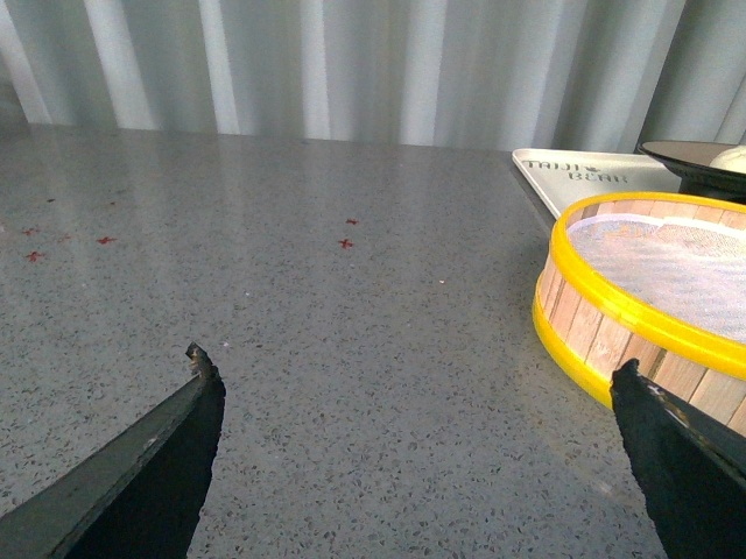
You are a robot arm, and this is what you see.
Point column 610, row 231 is 0.040 m above the work surface.
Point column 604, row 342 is 0.036 m above the work surface.
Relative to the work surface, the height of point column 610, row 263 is 0.030 m.
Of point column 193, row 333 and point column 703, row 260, point column 193, row 333 is lower.
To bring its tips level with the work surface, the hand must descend 0.118 m.
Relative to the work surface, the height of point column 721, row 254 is 0.032 m.
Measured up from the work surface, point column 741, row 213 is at 0.062 m.
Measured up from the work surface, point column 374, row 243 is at 0.000 m.
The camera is 0.188 m above the work surface.
